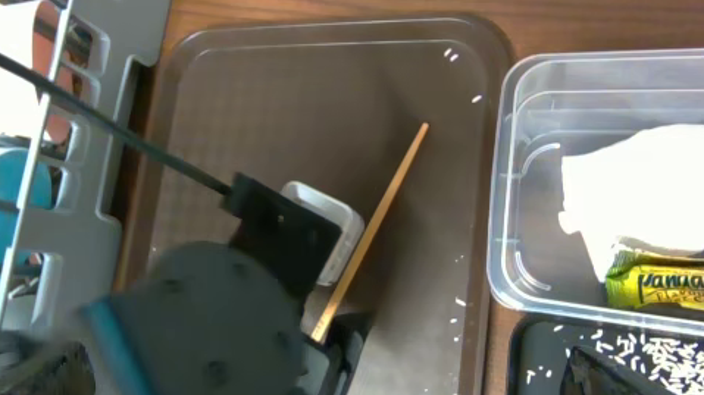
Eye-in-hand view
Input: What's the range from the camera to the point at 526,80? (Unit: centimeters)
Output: 30.5 cm
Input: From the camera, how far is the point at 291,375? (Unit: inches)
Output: 5.8 in
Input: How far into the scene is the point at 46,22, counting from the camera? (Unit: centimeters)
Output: 34.7 cm
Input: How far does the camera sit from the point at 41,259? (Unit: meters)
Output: 0.362 m
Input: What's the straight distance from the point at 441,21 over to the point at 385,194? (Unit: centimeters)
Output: 14.2 cm
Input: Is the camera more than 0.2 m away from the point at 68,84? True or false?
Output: true
